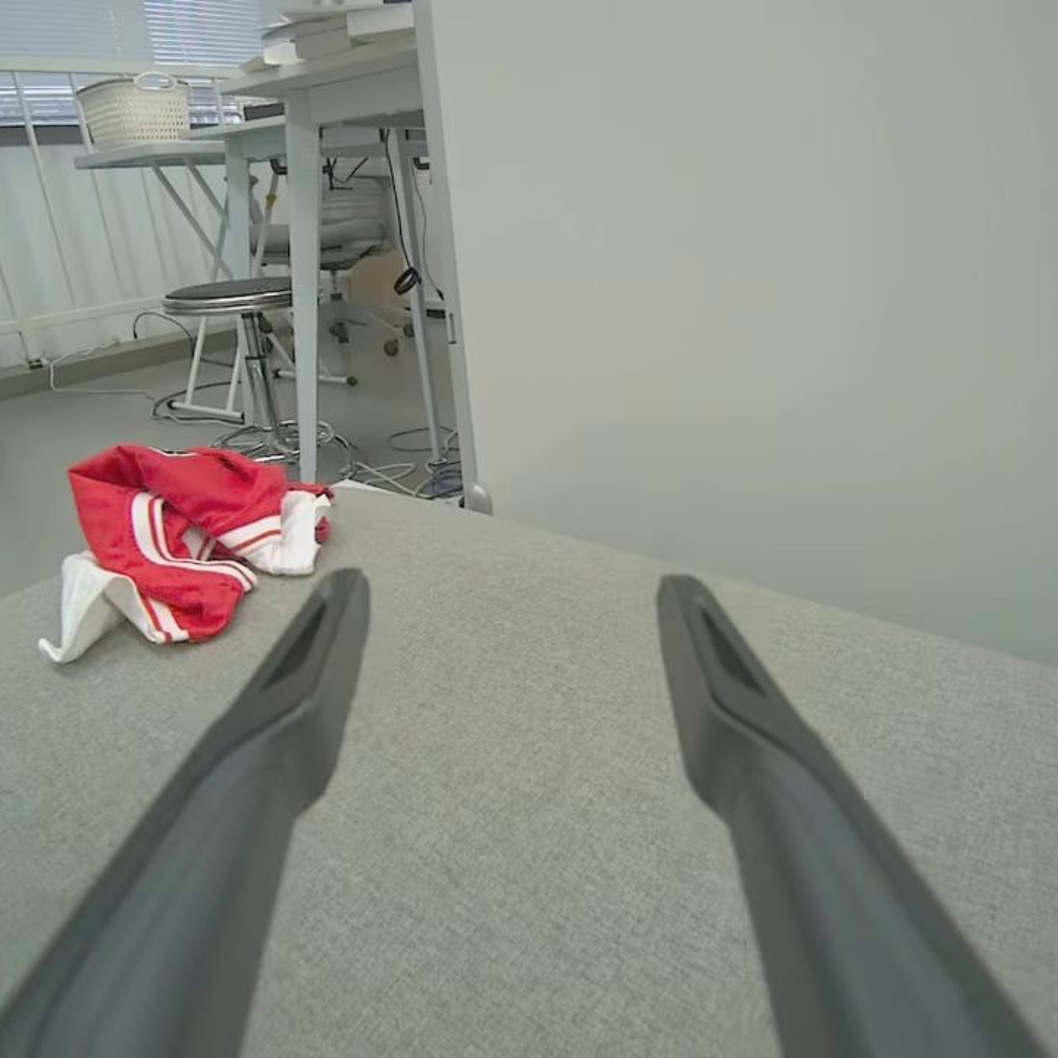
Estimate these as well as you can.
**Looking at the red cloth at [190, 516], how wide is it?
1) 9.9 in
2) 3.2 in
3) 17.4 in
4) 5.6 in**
4

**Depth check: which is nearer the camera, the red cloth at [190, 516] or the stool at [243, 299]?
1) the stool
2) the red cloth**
2

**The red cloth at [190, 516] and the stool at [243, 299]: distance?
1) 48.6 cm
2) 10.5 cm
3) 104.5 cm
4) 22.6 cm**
3

